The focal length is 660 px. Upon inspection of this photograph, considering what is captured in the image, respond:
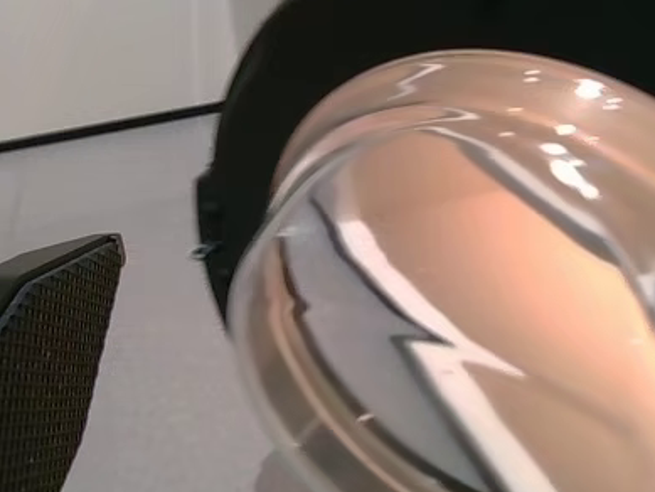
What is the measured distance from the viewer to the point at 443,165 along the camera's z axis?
0.961 ft

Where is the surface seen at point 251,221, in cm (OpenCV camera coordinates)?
(-4.9, -1.6, 42.8)

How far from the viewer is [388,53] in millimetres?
309

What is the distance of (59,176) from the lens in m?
1.59

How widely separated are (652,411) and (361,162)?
0.546 ft

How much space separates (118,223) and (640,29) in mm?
1251

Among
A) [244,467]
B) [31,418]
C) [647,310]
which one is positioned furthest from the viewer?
[244,467]

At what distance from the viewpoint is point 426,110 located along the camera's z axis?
29.2 centimetres

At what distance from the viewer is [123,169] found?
62.31 inches

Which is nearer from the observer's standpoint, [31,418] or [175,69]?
[31,418]

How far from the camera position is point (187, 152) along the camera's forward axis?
1.62 meters

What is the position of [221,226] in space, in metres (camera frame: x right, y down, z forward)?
(-0.071, -0.013, 0.446)

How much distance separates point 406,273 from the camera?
332 millimetres

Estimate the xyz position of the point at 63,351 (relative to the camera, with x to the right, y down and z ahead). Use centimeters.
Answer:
(-3.6, 1.4, 9.0)

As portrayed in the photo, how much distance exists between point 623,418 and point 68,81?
1685 mm

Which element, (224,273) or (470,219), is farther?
(224,273)

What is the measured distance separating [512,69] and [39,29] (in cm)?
160.6

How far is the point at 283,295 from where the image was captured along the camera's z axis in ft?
1.20

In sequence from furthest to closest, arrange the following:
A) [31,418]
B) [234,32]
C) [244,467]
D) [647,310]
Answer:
[234,32] → [244,467] → [647,310] → [31,418]

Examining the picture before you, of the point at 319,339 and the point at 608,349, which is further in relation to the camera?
the point at 319,339

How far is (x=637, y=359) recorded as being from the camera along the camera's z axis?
0.899ft

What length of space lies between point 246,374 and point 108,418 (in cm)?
61.6

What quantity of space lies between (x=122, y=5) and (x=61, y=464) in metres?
1.72
